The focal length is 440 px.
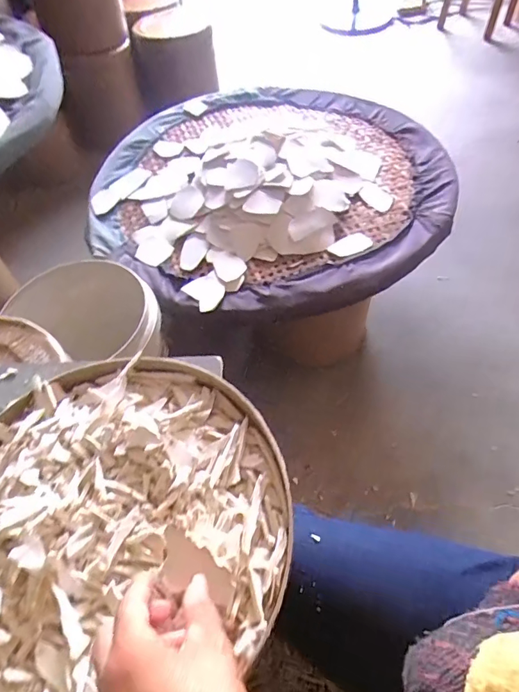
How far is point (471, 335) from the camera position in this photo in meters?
1.020

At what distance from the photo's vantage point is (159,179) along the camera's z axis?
1067 mm

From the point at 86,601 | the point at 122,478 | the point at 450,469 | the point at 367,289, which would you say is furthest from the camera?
the point at 450,469

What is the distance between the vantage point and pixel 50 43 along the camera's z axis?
39.60 inches

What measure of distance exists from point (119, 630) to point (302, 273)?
69.9 centimetres

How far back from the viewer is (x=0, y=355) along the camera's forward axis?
516mm

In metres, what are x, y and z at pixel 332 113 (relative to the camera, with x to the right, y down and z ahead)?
(0.184, -0.583, 1.098)

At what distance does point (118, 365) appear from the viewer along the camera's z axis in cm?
43.7

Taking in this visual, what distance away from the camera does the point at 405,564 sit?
383 mm

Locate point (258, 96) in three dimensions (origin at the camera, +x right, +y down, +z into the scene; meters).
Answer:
(-0.003, -0.669, 1.176)

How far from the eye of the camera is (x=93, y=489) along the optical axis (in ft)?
1.185

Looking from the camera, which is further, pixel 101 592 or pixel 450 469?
pixel 450 469

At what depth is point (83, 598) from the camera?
0.323 m

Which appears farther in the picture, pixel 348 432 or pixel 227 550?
pixel 348 432

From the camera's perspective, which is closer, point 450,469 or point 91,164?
point 450,469

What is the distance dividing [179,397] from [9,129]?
2.298ft

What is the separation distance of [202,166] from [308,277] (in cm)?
39.7

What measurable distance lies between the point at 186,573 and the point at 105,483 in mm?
100

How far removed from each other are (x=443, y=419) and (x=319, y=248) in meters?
0.473

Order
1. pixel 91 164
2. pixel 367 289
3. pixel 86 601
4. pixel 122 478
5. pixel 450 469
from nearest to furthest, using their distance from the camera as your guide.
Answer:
pixel 86 601
pixel 122 478
pixel 367 289
pixel 450 469
pixel 91 164

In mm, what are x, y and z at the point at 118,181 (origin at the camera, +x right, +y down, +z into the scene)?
(-346, -404, 1073)

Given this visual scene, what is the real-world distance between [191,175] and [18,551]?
0.910 meters

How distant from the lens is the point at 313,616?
1.265ft
